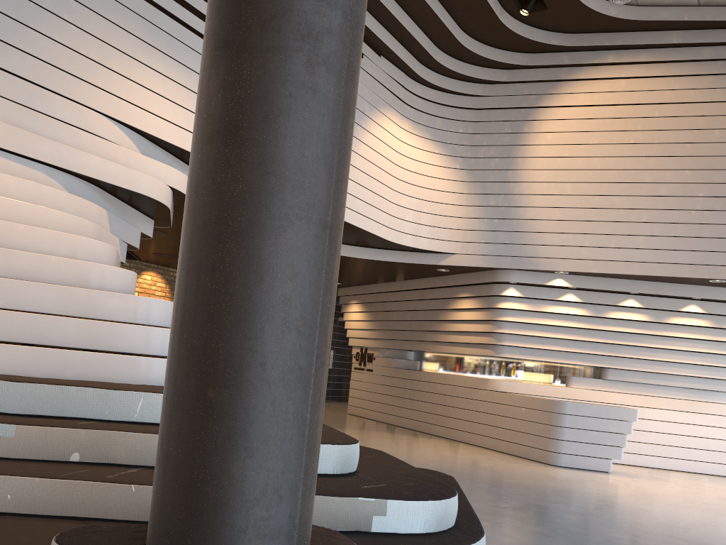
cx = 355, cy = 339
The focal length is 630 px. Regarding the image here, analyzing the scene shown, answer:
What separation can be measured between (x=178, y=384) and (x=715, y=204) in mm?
8707

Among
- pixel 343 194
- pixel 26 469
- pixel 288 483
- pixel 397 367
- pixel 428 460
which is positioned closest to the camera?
pixel 288 483

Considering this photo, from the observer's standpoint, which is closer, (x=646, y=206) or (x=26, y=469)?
(x=26, y=469)

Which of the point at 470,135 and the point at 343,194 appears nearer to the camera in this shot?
the point at 343,194

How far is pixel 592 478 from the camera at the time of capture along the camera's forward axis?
7841 millimetres

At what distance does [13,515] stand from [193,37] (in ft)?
14.8

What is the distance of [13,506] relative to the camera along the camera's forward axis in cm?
265

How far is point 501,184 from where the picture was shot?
907 centimetres

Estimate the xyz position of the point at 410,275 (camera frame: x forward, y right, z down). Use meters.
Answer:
(10.79, 0.94, -1.11)

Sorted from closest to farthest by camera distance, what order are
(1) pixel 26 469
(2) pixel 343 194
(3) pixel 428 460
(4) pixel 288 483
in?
(4) pixel 288 483
(2) pixel 343 194
(1) pixel 26 469
(3) pixel 428 460

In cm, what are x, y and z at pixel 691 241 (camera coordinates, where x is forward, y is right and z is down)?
(823, 442, -130)

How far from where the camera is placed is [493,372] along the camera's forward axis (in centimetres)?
1023

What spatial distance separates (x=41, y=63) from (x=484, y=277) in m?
6.60

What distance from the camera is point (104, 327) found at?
364 cm

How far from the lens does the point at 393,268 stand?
1017 centimetres

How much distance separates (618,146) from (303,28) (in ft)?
27.6

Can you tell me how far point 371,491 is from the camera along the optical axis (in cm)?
306

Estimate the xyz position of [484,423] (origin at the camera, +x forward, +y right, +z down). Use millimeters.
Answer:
(9864, 2033, 1310)

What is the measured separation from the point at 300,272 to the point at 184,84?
4882 millimetres

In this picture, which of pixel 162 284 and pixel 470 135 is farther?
pixel 162 284

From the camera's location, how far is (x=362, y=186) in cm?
814

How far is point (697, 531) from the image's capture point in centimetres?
547

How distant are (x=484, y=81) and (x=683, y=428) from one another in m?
5.98
